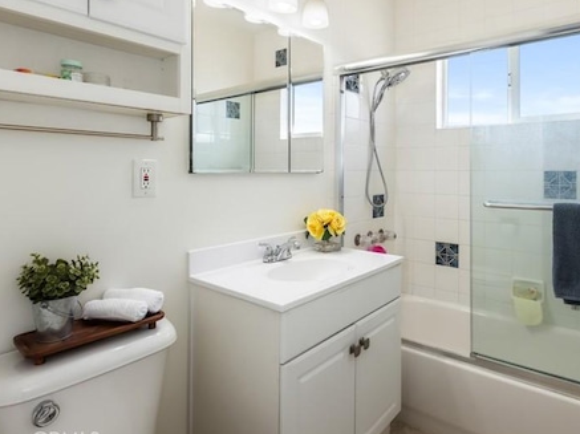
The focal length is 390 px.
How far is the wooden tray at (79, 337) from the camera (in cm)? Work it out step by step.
Edge pixels: (19, 351), (162, 311)
Actual size: about 38.1 cm
Size in pixels = sqrt((162 - 19)^2 + (351 - 311)^2) = 148 px
Depth = focal length * actual size / size in pixels = 390 * 38.1 / 148 = 100.4 cm
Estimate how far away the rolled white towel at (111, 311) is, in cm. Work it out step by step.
Edge pixels: (82, 307), (147, 311)
Actual size: about 17.8 cm
Size in pixels = sqrt((147 - 82)^2 + (311 - 307)^2) = 65 px
Depth = focal length * actual size / size in pixels = 390 * 17.8 / 65 = 106.8 cm
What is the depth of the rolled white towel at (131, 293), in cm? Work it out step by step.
Edge pixels: (106, 289), (162, 307)
Actual size: about 17.7 cm
Size in pixels = sqrt((162 - 106)^2 + (307 - 289)^2) = 59 px
Depth = focal length * actual size / size in pixels = 390 * 17.7 / 59 = 117.0 cm
